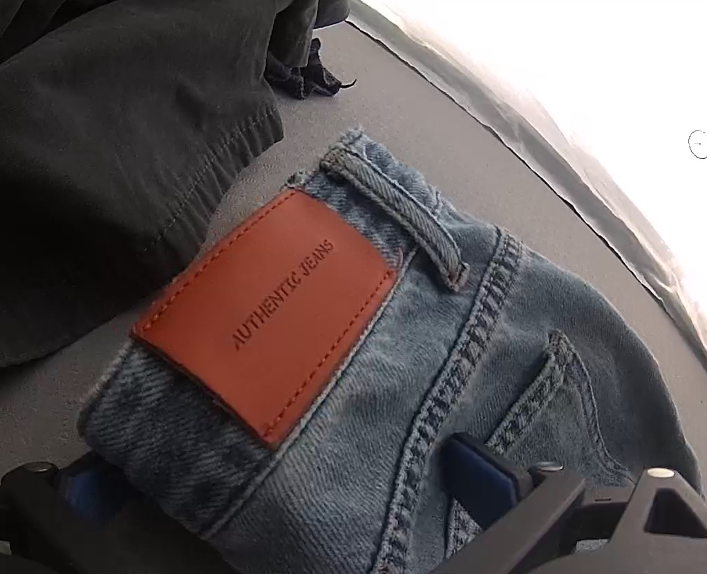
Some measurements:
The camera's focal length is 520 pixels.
Question: Check: the spot at (383, 237) nearer than 20cm to camera?
Options: Yes | No
Answer: Yes

Question: Kindly provide the distance between the spot at (363, 505) and the spot at (162, 72).
Options: 9.0cm | 17.0cm
Answer: 17.0cm

Question: I'd like to know the distance between the spot at (577, 298) and the spot at (383, 237).
Options: 8.4cm | 12.5cm
Answer: 8.4cm

Question: Judging by depth only, is the spot at (109, 435) nearer to the viewer than the spot at (318, 245)?
Options: No | Yes
Answer: Yes

Question: what is distance of the spot at (48, 271) to the camera
Options: 14.8cm | 23.2cm
Answer: 14.8cm

Question: State how much farther from the camera the spot at (577, 298) is than the spot at (363, 505).
Options: 15.1cm | 7.5cm | 1.9cm | 3.8cm
Answer: 7.5cm

Question: Could you estimate how far the spot at (162, 72) is from the camera?
Options: 11.7cm | 18.0cm
Answer: 18.0cm

